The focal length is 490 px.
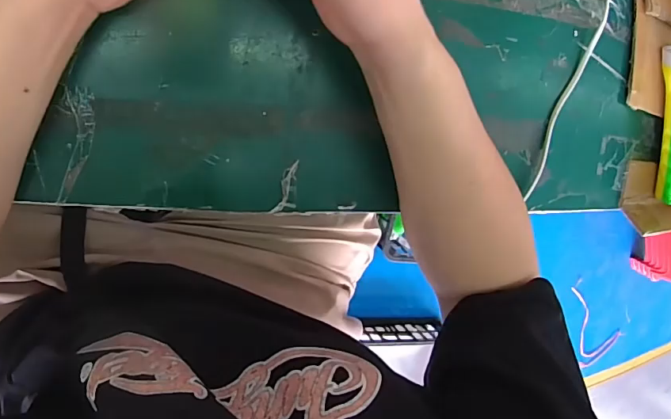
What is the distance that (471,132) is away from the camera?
0.944 feet

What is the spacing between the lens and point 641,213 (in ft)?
1.551

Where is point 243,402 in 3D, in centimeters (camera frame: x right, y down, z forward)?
(-4.9, 11.6, 27.4)

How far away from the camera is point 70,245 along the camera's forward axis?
0.393 meters

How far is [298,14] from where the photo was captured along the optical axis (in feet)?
0.995

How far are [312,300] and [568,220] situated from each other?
47.68 inches

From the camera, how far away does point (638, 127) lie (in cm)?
45.9

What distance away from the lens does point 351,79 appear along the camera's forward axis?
1.083 feet

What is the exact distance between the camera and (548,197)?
0.427 m

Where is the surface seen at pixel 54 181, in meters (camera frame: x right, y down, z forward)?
(-0.182, -0.016, 0.280)

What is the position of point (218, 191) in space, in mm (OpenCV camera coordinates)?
(-78, -12, 321)

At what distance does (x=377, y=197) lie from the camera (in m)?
0.365

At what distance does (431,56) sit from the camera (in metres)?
0.255
